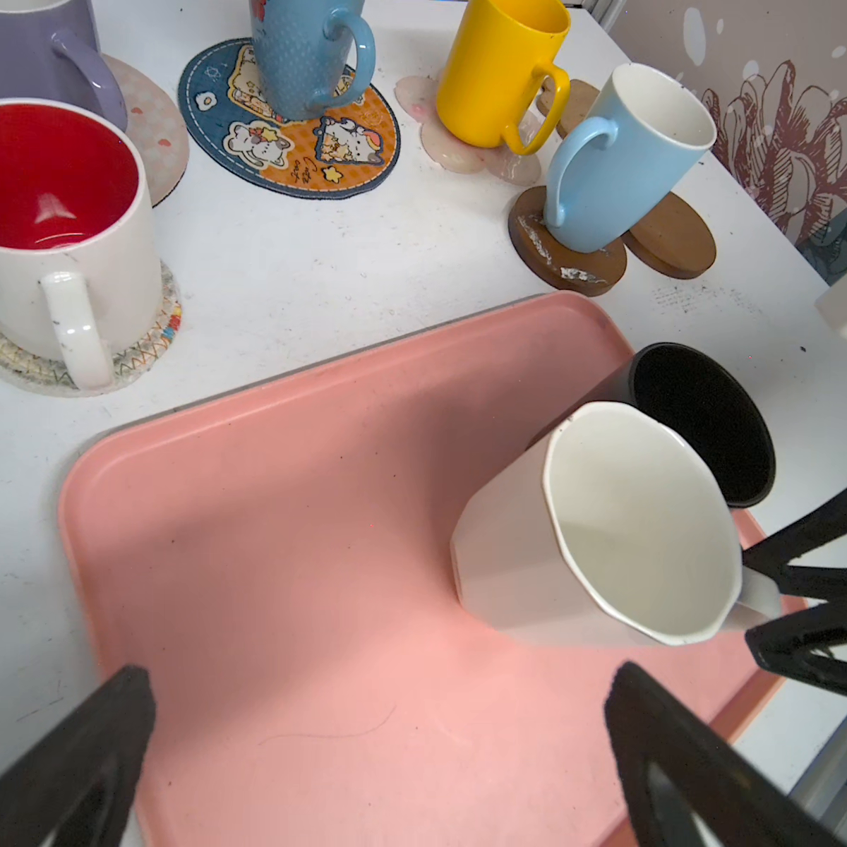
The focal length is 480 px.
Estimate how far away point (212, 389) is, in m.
0.273
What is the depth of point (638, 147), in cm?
31.4
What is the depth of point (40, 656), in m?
0.200
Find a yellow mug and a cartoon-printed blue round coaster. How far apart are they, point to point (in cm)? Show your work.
Yellow mug: pixel (508, 39), depth ≈ 35.7 cm
Cartoon-printed blue round coaster: pixel (325, 157), depth ≈ 37.9 cm
Offset across the image ≈ 15.7 cm
Depth offset = 37.9 - 35.7 = 2.2 cm
Distance = √(offset across the image² + depth offset²) = √(15.7² + 2.2²) = 15.9 cm
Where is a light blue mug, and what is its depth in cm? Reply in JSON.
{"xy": [644, 133], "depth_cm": 30.7}
